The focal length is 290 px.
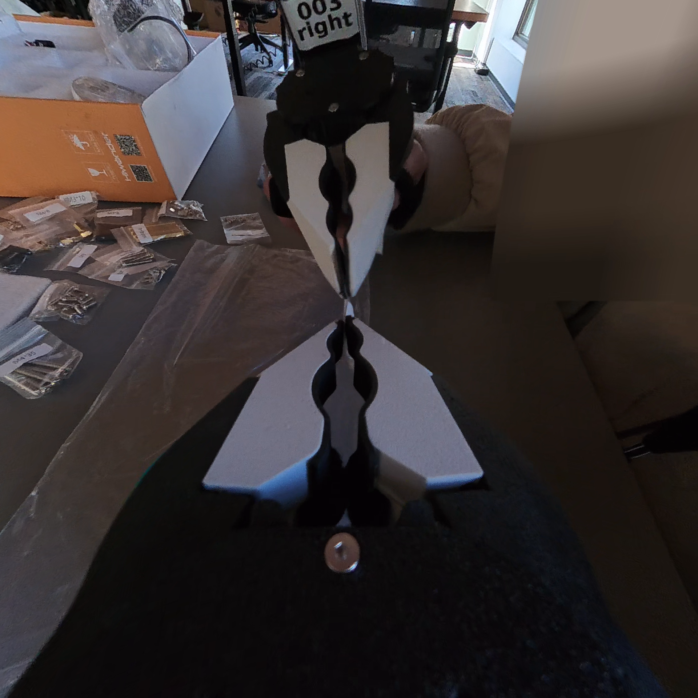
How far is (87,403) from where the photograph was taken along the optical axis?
0.611 feet

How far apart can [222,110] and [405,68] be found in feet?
6.08

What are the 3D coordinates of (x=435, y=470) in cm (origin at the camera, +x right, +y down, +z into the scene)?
(2.0, 2.8, 6.7)

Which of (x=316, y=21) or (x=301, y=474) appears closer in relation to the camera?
(x=301, y=474)

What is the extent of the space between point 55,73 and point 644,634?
0.69 metres

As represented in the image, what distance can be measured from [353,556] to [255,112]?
0.64 metres

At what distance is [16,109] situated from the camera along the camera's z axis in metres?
0.25

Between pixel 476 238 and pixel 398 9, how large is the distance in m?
2.02

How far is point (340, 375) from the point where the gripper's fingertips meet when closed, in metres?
0.07

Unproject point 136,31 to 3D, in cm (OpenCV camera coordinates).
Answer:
(-25.6, -38.4, 35.4)

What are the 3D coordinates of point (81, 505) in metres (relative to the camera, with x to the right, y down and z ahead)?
(-0.141, 0.082, 0.154)

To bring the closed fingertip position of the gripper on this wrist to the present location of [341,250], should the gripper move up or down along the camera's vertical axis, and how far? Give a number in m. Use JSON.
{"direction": "up", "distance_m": 0.037}

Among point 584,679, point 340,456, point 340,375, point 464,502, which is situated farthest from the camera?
point 340,375

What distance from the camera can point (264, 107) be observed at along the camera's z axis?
515 millimetres

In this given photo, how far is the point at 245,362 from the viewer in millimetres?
213

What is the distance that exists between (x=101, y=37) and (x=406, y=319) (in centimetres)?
55.1

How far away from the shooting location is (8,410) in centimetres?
17.9

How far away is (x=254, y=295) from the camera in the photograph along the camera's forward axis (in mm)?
252

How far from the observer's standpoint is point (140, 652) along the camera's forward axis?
4.0 centimetres

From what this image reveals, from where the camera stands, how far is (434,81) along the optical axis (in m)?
1.70

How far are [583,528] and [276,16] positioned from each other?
450.7 centimetres

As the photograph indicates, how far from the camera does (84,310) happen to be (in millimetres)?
226

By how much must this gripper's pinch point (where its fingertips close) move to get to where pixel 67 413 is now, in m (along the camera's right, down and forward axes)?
(-0.174, 0.055, 0.028)

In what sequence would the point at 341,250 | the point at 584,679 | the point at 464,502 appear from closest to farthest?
the point at 584,679 → the point at 464,502 → the point at 341,250

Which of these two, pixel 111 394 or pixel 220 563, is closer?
pixel 220 563

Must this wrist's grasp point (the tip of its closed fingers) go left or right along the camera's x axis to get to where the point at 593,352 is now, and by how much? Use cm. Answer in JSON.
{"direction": "right", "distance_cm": 22.8}

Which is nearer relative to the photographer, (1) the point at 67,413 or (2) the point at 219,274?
(1) the point at 67,413
